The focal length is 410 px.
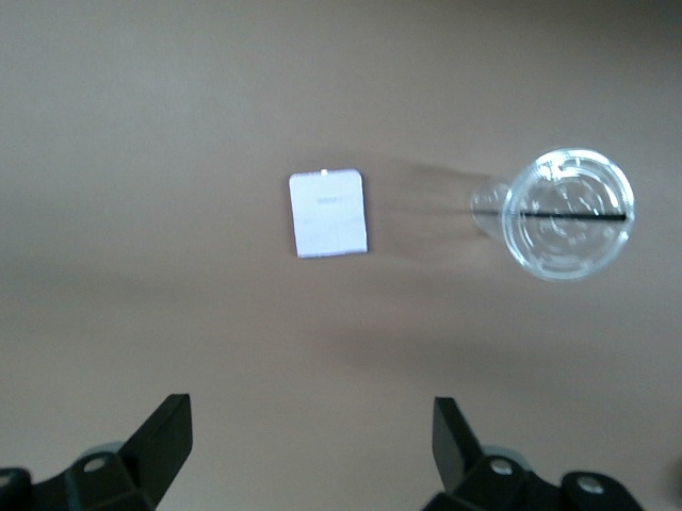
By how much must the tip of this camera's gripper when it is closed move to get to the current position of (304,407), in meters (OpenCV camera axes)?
(-0.036, 0.117, 0.320)

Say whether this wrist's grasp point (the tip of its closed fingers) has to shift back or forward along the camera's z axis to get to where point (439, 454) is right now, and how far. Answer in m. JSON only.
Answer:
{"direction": "back", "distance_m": 0.026}

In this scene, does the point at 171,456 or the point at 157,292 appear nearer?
the point at 171,456

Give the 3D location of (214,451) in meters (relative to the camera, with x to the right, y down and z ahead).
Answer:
(-0.155, 0.235, 0.494)

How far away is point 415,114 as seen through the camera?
425 millimetres

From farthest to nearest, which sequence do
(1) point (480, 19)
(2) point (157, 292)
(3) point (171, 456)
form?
(2) point (157, 292)
(1) point (480, 19)
(3) point (171, 456)

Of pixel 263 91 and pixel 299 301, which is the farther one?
pixel 299 301

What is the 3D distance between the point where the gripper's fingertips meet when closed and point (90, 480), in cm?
8.2

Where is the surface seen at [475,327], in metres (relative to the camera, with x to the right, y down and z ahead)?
(0.150, 0.080, 0.467)

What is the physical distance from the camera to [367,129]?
42.7cm

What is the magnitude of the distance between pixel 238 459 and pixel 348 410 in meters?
0.15

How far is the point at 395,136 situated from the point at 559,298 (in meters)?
0.26

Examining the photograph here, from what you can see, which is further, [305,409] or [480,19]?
[305,409]

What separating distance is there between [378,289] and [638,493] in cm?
42.0

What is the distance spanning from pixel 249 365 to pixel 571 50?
48.0 cm

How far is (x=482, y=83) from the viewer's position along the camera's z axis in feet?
1.37

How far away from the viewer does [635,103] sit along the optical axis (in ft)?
1.39

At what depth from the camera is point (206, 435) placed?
0.49 m

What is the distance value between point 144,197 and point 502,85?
0.39m

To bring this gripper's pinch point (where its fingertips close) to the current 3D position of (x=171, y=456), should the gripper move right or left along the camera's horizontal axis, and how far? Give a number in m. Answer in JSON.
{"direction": "left", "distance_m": 0.045}

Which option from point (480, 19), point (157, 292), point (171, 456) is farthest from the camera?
point (157, 292)

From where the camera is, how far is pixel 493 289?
0.46m

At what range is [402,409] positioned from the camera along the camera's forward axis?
485 mm

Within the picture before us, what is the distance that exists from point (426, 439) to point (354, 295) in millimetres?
199

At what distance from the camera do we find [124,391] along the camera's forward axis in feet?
1.57

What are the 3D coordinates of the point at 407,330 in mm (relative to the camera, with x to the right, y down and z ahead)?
(72, 83, 467)

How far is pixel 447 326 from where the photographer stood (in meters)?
0.47
